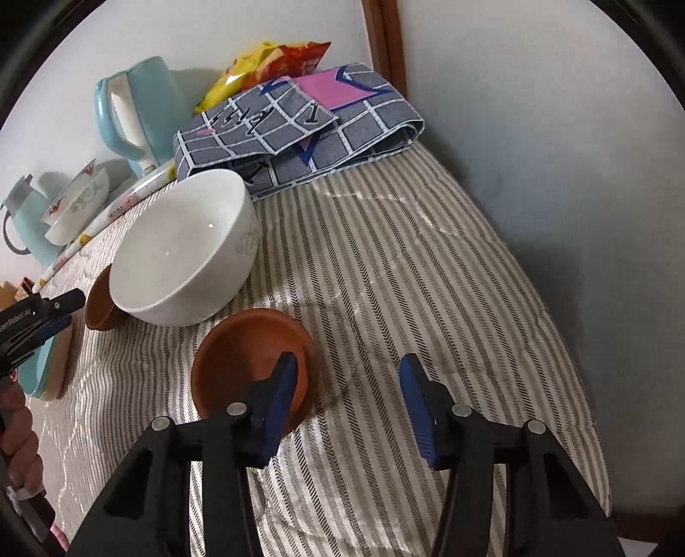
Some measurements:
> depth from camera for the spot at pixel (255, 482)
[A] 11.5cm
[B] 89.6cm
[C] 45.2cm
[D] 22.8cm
[A]
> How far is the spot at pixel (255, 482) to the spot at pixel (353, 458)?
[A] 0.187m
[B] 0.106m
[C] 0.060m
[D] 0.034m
[C]
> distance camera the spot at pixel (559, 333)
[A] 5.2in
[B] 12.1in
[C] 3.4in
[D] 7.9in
[A]
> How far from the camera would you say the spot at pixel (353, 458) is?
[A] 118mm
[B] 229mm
[A]
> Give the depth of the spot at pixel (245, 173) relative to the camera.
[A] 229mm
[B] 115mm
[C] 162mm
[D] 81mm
[A]
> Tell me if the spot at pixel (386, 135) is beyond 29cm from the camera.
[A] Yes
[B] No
[B]
